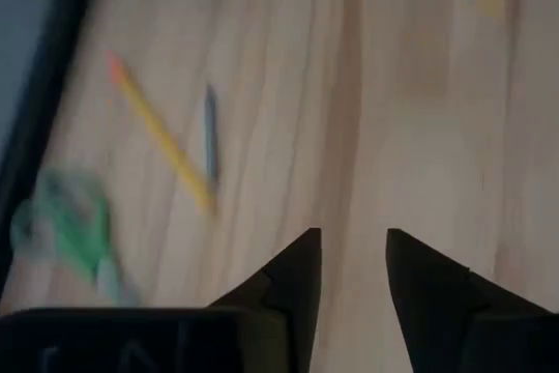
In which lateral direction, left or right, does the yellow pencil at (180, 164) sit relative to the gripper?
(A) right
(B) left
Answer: (B)
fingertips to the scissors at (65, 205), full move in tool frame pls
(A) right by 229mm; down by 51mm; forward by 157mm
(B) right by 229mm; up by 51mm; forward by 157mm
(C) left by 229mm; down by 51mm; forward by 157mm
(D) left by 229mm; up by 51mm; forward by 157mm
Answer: (C)
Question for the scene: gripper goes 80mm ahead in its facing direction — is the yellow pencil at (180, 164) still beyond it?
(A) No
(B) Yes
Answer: (B)
